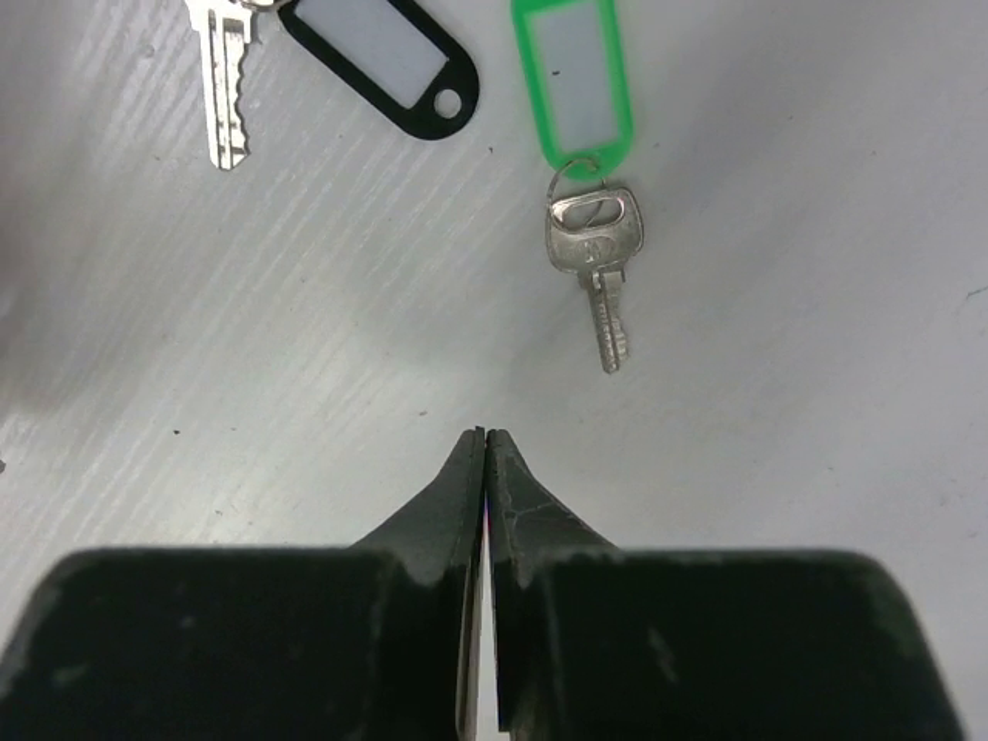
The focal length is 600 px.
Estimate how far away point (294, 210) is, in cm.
14.4
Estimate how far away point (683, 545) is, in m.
0.212
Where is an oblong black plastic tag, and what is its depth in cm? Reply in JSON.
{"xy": [365, 27], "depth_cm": 12.8}
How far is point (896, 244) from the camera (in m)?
0.166
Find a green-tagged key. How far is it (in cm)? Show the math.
Location: (567, 37)
Endpoints: (529, 94), (625, 76)
Span in the image = √((625 - 529)² + (94 - 76)²) = 98 px
Actual span ≈ 2.2 cm
Depth = focal length × actual span / span in the image = 600 × 2.2 / 98 = 13.5 cm
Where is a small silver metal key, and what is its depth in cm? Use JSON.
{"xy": [595, 253], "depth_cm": 15.7}
